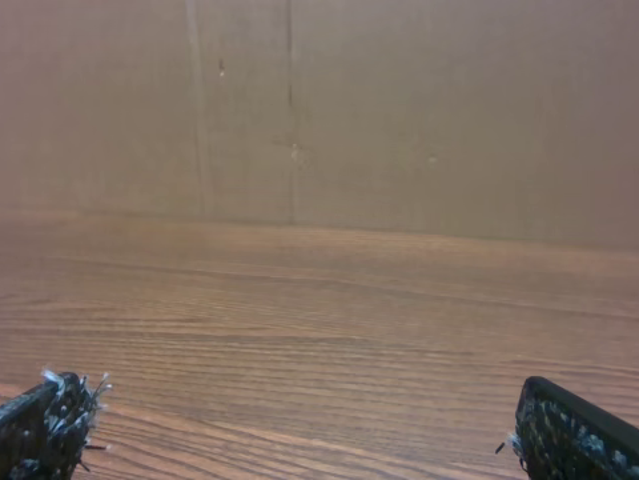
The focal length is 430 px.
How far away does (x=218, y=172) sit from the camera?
653 millimetres

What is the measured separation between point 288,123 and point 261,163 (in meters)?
0.07

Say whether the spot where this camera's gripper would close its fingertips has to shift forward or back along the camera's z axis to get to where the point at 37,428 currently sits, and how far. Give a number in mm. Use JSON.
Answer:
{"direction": "back", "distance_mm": 23}

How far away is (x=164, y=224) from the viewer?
2.192 feet

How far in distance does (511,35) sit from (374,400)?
44.1 centimetres

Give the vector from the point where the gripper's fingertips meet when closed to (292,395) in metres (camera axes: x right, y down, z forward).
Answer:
(-0.020, 0.089, 0.250)

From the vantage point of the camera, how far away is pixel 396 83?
1.816 ft

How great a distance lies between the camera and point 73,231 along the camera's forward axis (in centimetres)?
65.1

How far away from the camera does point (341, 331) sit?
42.0cm

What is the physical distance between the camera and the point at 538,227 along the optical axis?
587mm

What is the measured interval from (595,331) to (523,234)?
0.666 ft

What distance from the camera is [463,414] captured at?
0.33 meters

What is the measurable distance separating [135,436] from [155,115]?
1.571ft

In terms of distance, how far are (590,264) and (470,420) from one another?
32.4cm

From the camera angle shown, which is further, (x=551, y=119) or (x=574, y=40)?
(x=551, y=119)

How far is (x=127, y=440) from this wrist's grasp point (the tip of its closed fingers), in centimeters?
27.4

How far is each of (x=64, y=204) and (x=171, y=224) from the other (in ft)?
0.74

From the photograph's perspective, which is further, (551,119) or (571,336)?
(551,119)

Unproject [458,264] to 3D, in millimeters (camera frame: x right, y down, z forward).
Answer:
(172, 30, 539)

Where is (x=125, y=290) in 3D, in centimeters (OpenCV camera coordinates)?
(-22.5, 5.8, 49.5)

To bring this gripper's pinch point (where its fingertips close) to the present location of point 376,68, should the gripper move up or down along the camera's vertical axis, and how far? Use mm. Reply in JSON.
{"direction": "up", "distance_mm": 253}

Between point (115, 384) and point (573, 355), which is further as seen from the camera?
point (573, 355)

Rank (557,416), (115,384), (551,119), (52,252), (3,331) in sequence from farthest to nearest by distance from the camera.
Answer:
1. (52,252)
2. (551,119)
3. (3,331)
4. (115,384)
5. (557,416)

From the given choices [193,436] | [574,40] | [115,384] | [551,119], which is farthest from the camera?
[551,119]

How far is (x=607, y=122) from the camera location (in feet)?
1.71

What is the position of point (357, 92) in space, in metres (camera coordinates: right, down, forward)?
(0.049, -0.193, 0.567)

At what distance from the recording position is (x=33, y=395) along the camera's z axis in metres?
0.08
